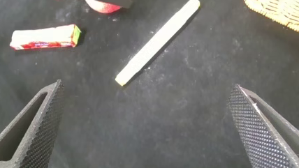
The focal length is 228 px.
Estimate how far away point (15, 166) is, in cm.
8.0
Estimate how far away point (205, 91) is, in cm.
27.7
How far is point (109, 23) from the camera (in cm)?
35.1
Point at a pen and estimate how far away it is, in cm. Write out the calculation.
Pixel: (157, 42)
Opposite edges: (118, 82), (197, 0)
Apparent size = √((197 − 118)² + (82 − 0)²) = 114 px
Real size ≈ 15.6 cm
Depth = focal length × real size / apparent size = 228 × 15.6 / 114 = 31.2 cm
